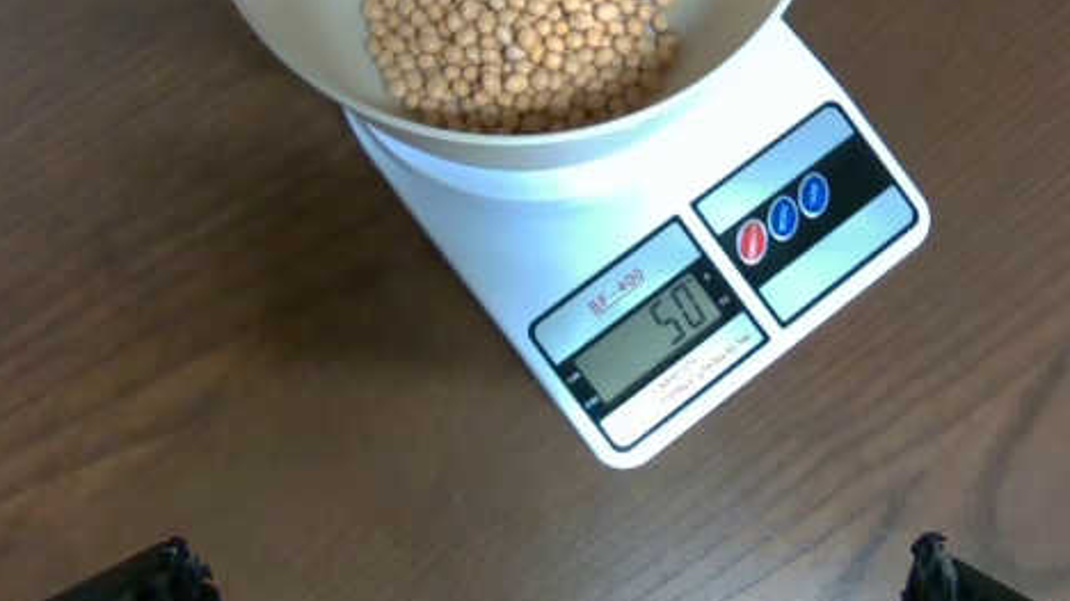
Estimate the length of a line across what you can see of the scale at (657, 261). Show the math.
Actual span ≈ 15.1 cm
Opposite edges: (481, 301), (809, 53)
Span in pixels = √((809 - 481)² + (301 - 53)²) = 411 px
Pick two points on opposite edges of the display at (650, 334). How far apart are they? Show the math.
Actual span ≈ 5.1 cm
Opposite edges: (590, 380), (707, 293)
Span in pixels = √((707 - 590)² + (380 - 293)²) = 146 px
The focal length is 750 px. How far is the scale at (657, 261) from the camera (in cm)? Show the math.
Distance = focal length × actual span / span in pixels = 750 × 15.1 / 411 = 27.6 cm
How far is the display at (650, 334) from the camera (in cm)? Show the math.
Distance = focal length × actual span / span in pixels = 750 × 5.1 / 146 = 26.2 cm
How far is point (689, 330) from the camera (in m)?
0.259
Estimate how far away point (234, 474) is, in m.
0.264
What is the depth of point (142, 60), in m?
0.290
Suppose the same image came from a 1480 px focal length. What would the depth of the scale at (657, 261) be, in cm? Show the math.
Distance = focal length × actual span / span in pixels = 1480 × 15.1 / 411 = 54.4 cm
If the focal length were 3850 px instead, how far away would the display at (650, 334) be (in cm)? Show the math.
Distance = focal length × actual span / span in pixels = 3850 × 5.1 / 146 = 134.5 cm
